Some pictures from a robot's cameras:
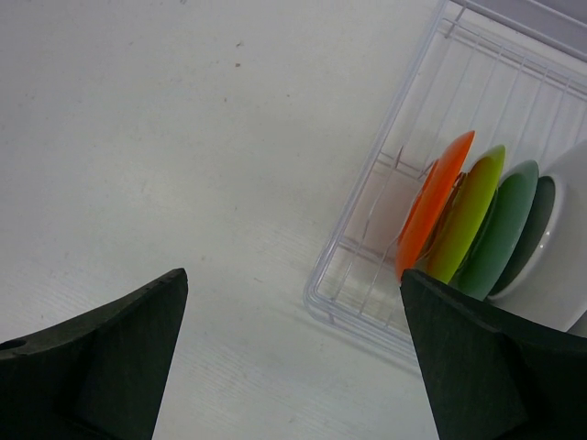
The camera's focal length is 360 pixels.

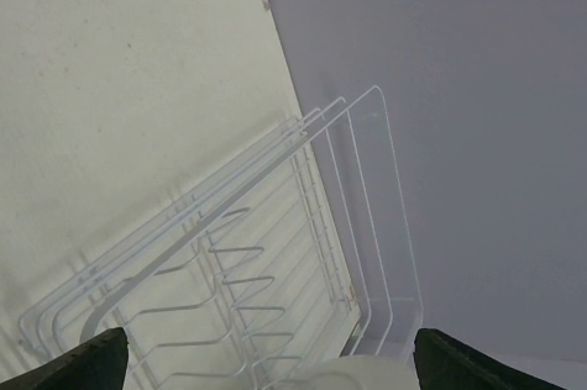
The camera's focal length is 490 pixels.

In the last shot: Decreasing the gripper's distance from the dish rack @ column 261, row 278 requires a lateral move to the left.
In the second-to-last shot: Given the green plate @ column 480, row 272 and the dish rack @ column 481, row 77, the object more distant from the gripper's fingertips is the dish rack.
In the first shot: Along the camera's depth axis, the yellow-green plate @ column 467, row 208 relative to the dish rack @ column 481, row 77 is closer.
